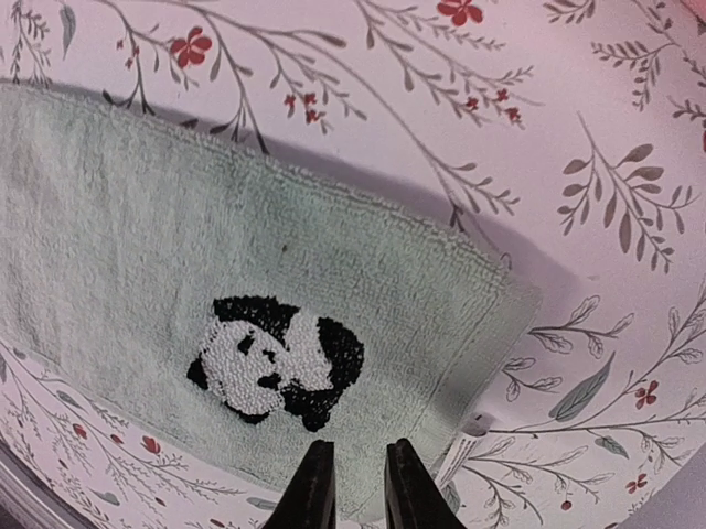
Measure the straight-line distance from the point at 654,322 to the point at 184,298. Answer in mm. Number only.
Answer: 176
closer one? the point at 32,284 / the point at 667,109
Answer: point at 667,109
Need the closer of the point at 554,118 and the point at 184,298 to the camera.
Answer: point at 554,118
The point at 32,284 from the point at 441,370, distance, in mm? Number only.
Answer: 183
Estimate the camera's range to the point at 654,322. Answer in mm. Number only.
Answer: 113
Checking: how far is the point at 354,79 from my camera right now, in mm? Number only.
Answer: 106
please estimate depth for the point at 441,370
Answer in mm. Number only.
Answer: 120
Measure the straight-line distance from the point at 667,109 to the point at 354,79. Answer in mm. Number only.
Answer: 112
